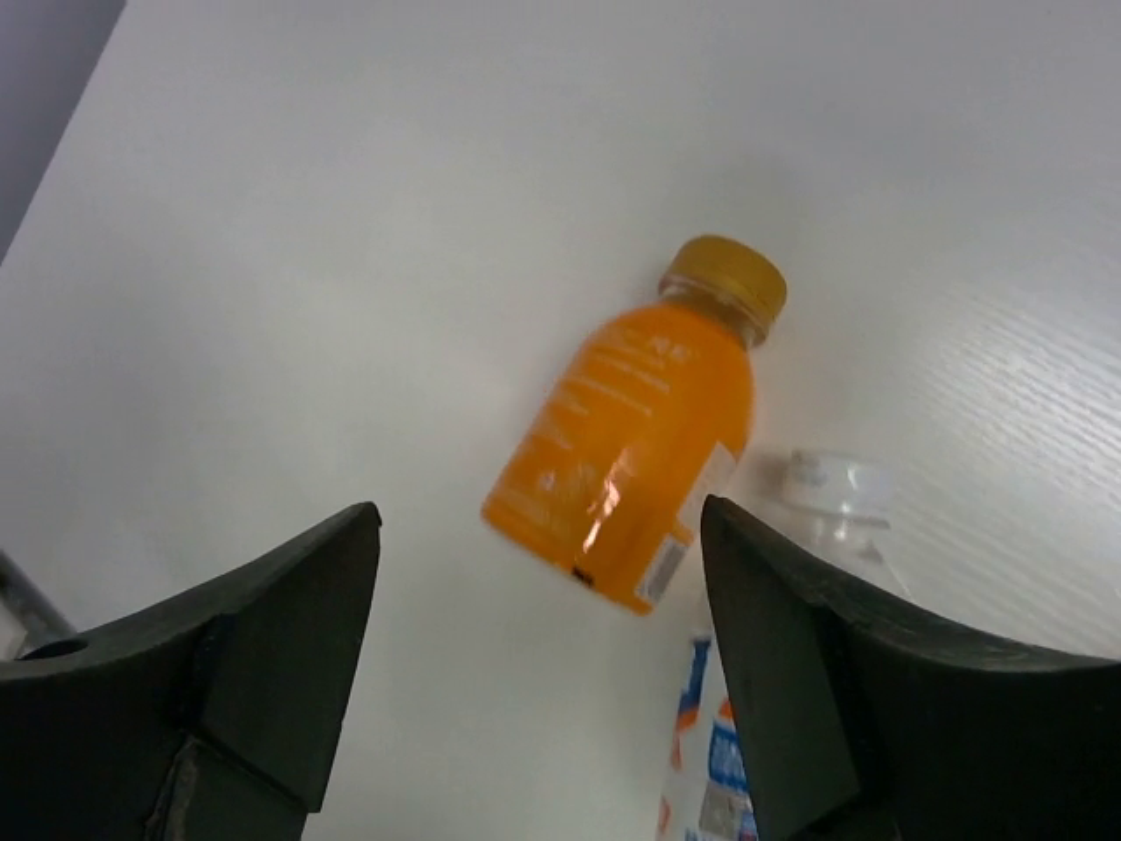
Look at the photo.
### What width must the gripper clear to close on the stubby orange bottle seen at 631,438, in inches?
The stubby orange bottle seen at 631,438: about 2.3 inches.

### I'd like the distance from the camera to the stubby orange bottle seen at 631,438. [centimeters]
I'd estimate 19.8 centimeters.

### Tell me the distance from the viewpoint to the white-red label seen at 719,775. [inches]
I'd estimate 7.3 inches.

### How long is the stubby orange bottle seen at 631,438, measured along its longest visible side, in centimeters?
Roughly 11.7 centimeters at its longest.

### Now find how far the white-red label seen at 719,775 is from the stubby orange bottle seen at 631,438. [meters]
Just about 0.094 meters.

